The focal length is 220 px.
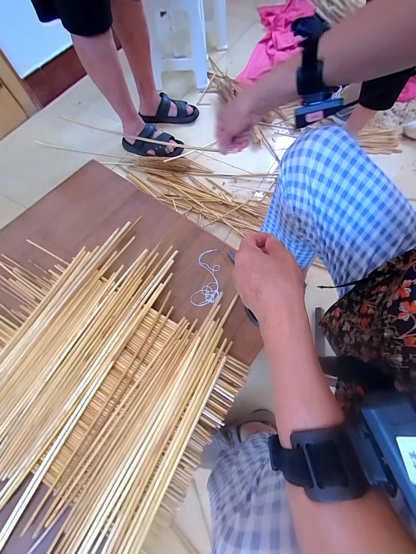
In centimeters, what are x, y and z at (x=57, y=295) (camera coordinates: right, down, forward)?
(-31.7, 4.0, 45.3)

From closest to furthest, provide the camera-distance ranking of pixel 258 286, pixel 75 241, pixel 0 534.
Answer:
1. pixel 258 286
2. pixel 0 534
3. pixel 75 241

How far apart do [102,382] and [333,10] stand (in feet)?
5.607

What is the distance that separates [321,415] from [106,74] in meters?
1.036

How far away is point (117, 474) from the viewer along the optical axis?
0.347 meters

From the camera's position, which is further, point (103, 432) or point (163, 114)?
point (163, 114)

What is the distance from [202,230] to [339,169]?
11.60 inches

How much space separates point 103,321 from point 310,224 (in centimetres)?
43.5

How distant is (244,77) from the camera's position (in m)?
1.158

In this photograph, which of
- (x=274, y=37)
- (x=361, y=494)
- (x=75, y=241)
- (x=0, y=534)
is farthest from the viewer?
(x=274, y=37)

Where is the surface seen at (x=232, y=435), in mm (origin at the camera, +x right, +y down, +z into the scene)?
(57, 374, 507)

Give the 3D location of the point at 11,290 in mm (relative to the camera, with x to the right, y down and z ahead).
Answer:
(-435, 31, 477)

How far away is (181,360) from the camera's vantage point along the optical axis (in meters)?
0.403

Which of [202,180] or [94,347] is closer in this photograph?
[94,347]

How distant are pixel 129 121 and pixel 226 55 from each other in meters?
1.028

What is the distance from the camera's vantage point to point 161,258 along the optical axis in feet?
1.578

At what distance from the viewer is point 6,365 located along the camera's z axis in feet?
1.327

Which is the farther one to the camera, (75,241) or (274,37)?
(274,37)

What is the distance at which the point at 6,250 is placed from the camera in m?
0.518

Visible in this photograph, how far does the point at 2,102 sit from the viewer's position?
97.5 centimetres

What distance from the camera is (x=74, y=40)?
618 millimetres

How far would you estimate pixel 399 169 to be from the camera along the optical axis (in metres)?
0.943

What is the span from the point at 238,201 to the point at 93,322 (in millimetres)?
686
